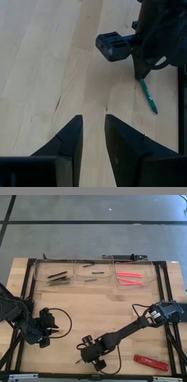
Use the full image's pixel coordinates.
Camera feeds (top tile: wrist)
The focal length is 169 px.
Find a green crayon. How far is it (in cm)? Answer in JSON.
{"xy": [148, 96], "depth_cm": 32.8}
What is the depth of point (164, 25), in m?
0.232
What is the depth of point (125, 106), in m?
0.317
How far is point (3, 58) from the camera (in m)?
0.313
